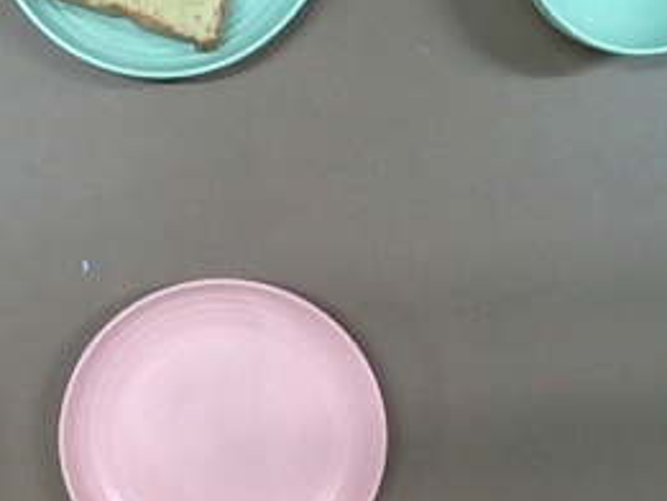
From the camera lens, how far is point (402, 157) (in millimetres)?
616

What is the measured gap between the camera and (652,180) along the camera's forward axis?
2.091 feet

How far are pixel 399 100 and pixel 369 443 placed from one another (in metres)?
0.21

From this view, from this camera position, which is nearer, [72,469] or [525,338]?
[72,469]

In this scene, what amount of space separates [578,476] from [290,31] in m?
0.33

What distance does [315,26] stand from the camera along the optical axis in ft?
1.99

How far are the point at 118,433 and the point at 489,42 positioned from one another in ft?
1.05

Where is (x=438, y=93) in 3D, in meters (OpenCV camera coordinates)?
(0.059, -0.091, 0.617)

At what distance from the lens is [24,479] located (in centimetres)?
59.4

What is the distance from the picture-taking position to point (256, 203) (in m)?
0.61

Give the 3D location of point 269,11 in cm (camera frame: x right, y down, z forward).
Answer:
(-3.9, -13.5, 58.8)

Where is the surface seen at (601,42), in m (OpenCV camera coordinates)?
(0.144, -0.113, 0.594)

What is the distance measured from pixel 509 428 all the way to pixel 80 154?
0.31m

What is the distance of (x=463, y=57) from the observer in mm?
618

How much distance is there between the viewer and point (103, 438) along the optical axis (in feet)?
1.95

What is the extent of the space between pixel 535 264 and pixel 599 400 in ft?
0.31

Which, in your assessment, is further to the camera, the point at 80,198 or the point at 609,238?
the point at 609,238

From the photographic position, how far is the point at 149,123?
0.59 metres

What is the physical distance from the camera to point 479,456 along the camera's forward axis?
24.88 inches

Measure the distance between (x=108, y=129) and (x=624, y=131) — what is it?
0.31 meters

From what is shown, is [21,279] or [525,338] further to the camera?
[525,338]
